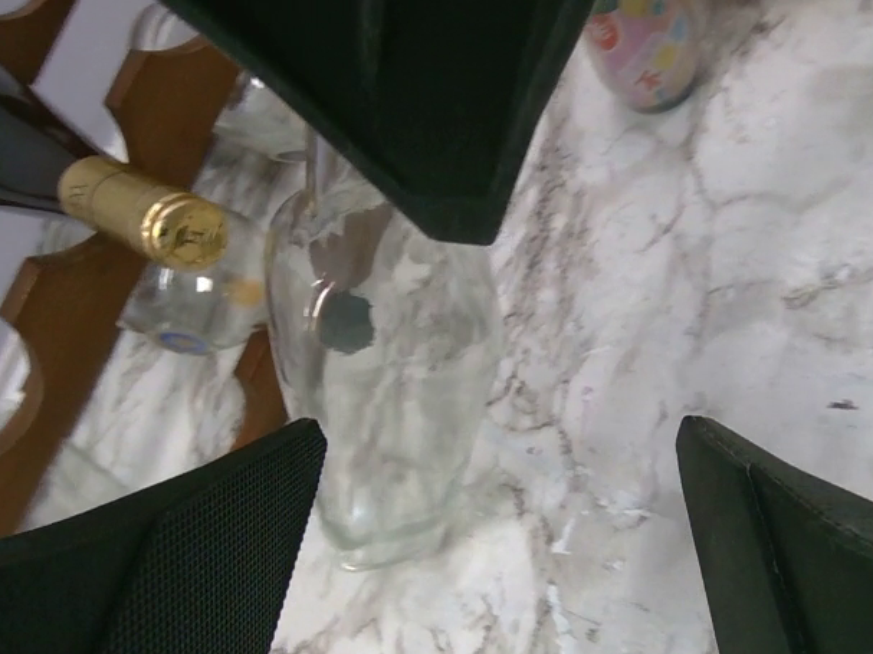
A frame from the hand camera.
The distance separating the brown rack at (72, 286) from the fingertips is 21.4 cm.
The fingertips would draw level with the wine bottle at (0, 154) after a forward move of 14.9 cm.
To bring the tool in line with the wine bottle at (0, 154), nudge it left.
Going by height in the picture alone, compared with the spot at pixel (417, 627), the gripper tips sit higher.
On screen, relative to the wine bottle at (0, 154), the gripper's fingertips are lower.
